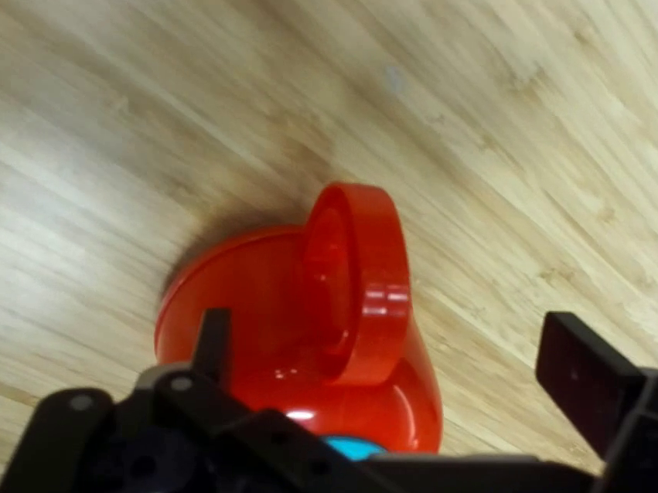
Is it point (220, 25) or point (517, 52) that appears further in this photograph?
point (517, 52)

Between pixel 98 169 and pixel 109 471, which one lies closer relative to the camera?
pixel 109 471

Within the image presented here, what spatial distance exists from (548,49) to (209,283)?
0.142 metres

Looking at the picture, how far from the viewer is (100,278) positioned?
22.0 cm

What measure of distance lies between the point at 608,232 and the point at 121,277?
0.684 feet

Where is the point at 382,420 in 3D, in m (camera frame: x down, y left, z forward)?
(0.054, -0.016, 0.177)

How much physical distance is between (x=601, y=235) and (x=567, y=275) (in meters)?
0.024

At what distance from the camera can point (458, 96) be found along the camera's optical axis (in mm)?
206

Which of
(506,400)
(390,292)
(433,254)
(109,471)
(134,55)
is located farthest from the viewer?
(506,400)

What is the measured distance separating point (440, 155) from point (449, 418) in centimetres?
16.7

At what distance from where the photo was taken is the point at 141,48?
0.571 feet

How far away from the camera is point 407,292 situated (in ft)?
0.492

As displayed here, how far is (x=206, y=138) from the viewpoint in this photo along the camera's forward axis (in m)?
0.196

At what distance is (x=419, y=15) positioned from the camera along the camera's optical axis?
0.187 meters

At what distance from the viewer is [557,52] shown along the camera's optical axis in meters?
0.204

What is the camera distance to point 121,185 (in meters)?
0.199

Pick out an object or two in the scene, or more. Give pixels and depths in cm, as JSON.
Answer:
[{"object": "kettle", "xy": [253, 288], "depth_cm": 19.0}]

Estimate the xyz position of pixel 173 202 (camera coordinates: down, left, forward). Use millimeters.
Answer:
(-16, 58, 207)
